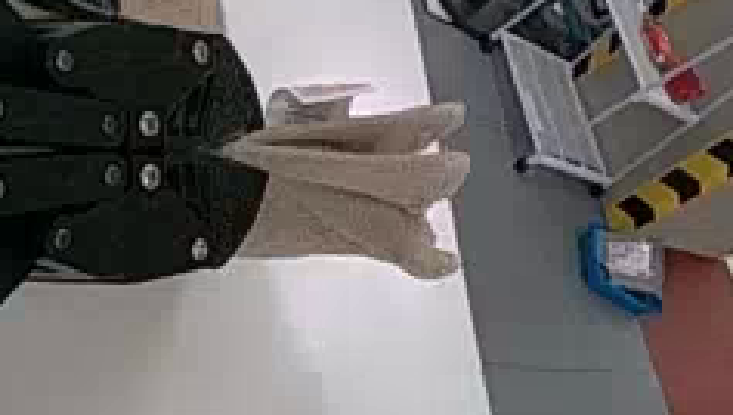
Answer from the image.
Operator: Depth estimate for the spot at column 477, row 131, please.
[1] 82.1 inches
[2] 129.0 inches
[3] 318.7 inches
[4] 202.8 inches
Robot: 1
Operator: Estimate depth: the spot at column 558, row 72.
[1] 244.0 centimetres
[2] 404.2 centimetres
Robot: 1
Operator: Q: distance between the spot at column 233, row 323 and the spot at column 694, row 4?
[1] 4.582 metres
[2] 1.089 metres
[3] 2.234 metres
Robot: 3
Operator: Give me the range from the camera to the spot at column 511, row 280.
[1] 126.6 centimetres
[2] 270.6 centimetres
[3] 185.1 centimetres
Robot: 3
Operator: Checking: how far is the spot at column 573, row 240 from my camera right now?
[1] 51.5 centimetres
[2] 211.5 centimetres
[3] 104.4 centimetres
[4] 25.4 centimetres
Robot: 2
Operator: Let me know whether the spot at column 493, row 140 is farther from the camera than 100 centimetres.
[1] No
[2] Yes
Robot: 2
